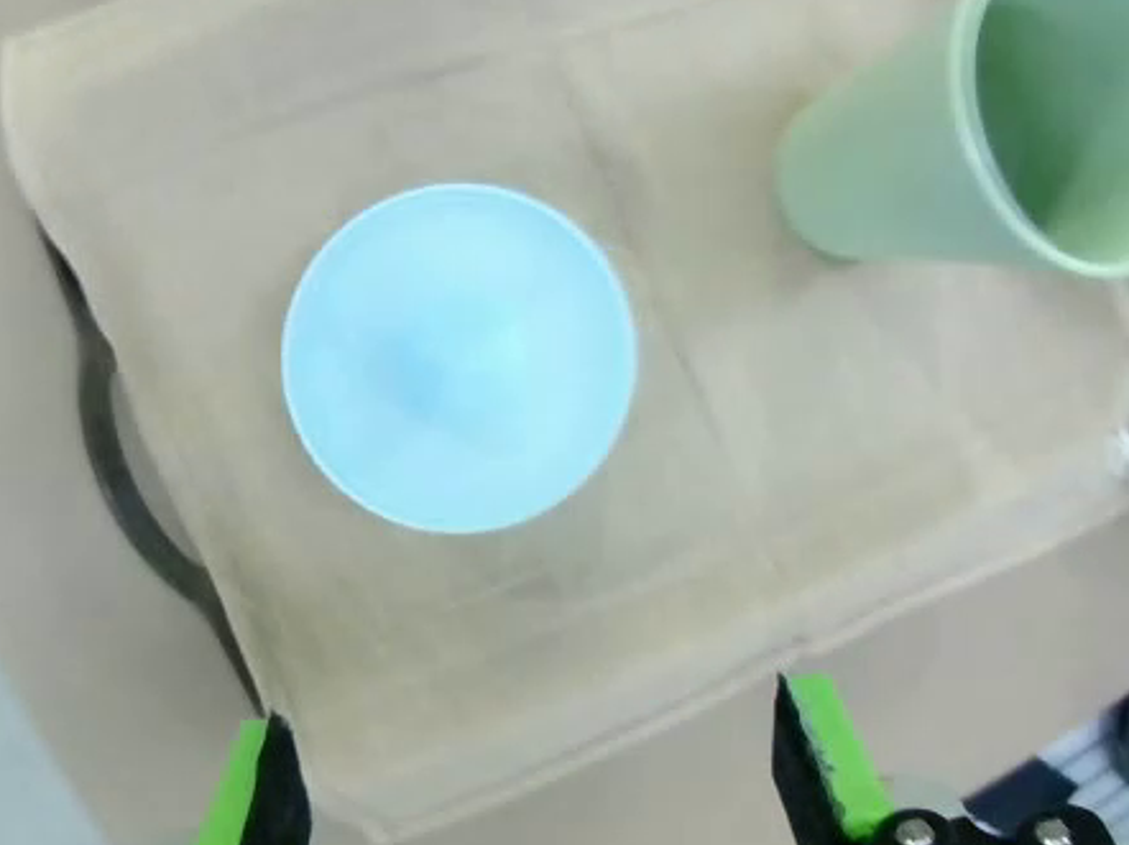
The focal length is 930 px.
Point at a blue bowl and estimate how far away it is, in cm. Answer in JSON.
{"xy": [458, 358], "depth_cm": 31.8}
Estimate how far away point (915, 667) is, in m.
0.398
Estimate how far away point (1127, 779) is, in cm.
61.5
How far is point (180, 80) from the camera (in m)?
0.317
